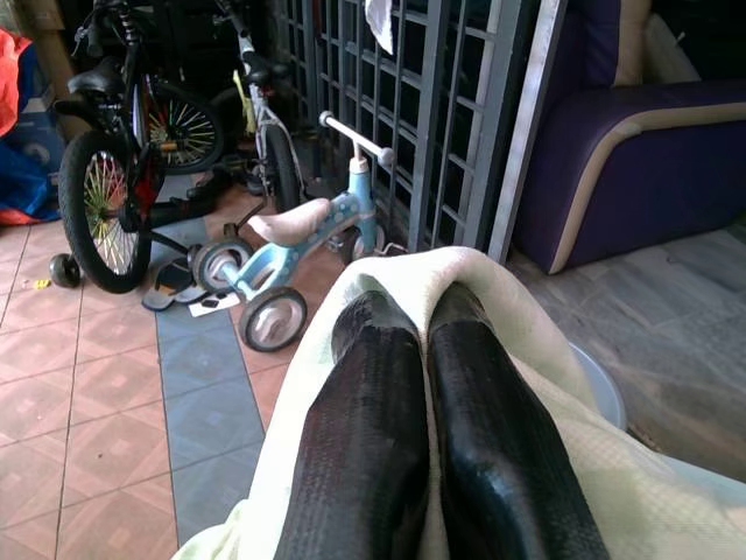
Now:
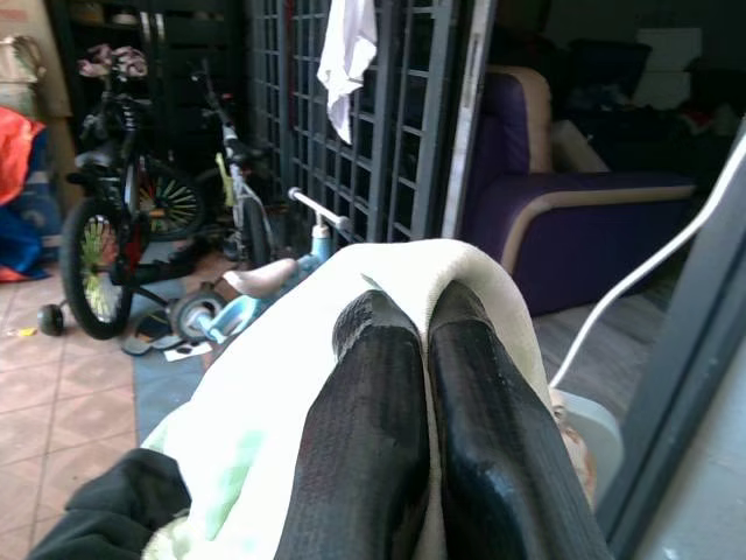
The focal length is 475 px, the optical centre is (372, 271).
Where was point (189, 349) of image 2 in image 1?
[215, 302]
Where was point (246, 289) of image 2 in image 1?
[274, 238]
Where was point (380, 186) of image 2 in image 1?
[432, 108]
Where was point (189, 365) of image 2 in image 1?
[216, 321]
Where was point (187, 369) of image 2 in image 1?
[214, 325]
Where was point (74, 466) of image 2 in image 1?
[98, 441]
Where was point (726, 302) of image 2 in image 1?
out of view
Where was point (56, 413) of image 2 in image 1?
[77, 379]
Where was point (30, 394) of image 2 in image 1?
[49, 357]
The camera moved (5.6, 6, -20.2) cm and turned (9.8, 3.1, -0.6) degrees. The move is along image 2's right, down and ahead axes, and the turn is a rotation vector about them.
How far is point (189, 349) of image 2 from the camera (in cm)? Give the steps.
Match in image 1: (215, 302)
Lens distortion: small
Without the rotation = (215, 302) rotated by (-9.8, -3.1, 0.6) degrees = (181, 385)
Disparity in y = 385 - 349 = 36 px
Pixels from centre = 385 - 271 = 114 px
Depth = (focal length · move down - pixels from centre · move ahead) / disparity = (475 · 6 - 114 · (-20.2)) / 36 = (2850 - (-2302.8)) / 36 = 5152.8 / 36 = 143.1 cm
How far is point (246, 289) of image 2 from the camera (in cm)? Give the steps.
Match in image 1: (274, 238)
Lens distortion: small
Without the rotation = (274, 238) rotated by (-9.8, -3.1, 0.6) degrees = (246, 318)
Disparity in y = 318 - 289 = 29 px
Pixels from centre = 318 - 271 = 47 px
Depth = (focal length · move down - pixels from centre · move ahead) / disparity = (475 · 6 - 47 · (-20.2)) / 29 = (2850 - (-949.4)) / 29 = 3799.4 / 29 = 131.0 cm
